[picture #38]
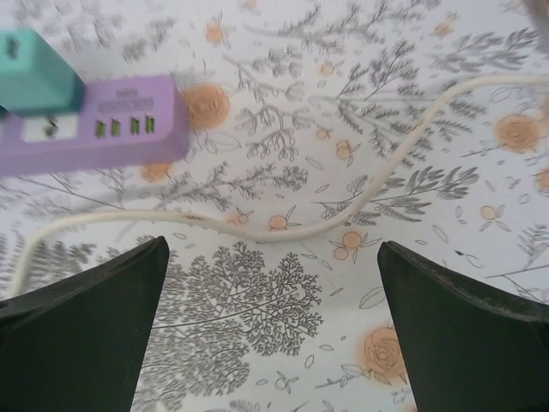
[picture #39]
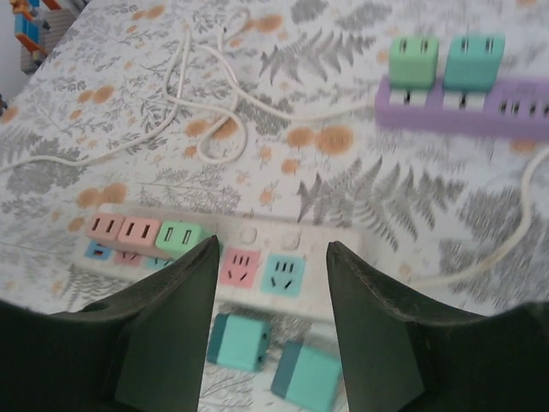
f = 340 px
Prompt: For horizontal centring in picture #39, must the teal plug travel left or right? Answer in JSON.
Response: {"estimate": "left"}

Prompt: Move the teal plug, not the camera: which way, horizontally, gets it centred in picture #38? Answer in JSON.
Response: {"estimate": "right"}

